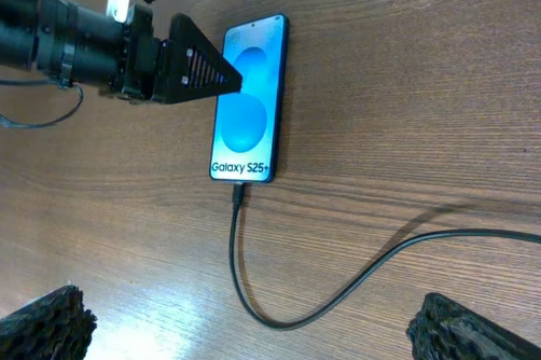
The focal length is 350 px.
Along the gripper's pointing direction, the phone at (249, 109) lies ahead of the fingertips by 0.260 metres.
